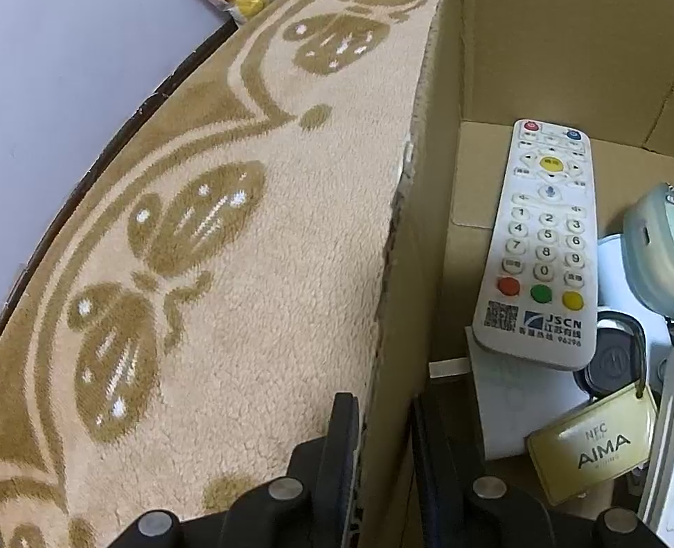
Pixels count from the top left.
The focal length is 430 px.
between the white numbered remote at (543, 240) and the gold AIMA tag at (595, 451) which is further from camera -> the white numbered remote
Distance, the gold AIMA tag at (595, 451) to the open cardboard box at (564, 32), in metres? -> 0.172 metres
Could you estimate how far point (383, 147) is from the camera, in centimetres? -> 24.2 centimetres
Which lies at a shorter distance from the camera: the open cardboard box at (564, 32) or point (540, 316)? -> point (540, 316)
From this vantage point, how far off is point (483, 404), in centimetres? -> 13.7 centimetres
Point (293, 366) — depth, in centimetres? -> 19.7 centimetres
